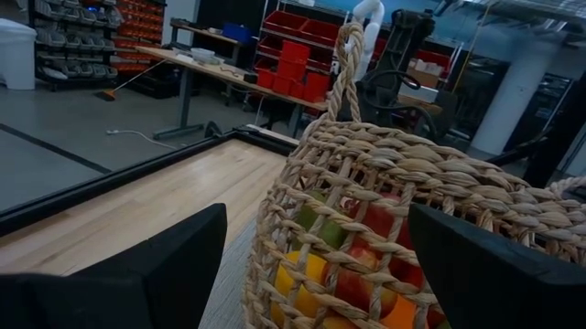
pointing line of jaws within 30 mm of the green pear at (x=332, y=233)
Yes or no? No.
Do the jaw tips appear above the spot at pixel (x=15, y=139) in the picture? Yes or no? No.
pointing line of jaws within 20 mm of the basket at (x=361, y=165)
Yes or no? No.
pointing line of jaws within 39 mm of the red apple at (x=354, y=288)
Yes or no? No.
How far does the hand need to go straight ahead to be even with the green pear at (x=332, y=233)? Around 72 mm.
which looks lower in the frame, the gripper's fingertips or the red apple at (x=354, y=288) The red apple at (x=354, y=288).
